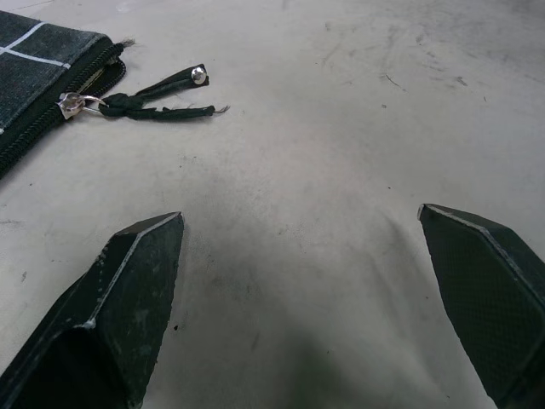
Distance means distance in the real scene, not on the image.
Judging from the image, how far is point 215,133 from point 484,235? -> 10.6 cm
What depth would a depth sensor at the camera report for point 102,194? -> 12.2 cm
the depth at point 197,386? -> 8.6 cm
